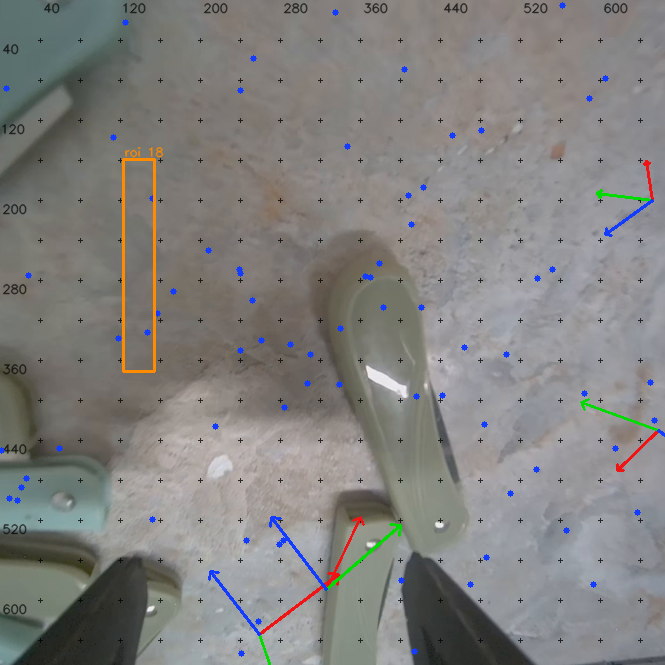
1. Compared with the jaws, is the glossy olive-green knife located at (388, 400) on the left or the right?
right
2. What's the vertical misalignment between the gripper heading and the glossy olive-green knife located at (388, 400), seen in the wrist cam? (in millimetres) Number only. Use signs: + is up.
30
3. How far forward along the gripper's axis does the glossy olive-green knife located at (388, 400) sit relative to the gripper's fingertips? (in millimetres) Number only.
27
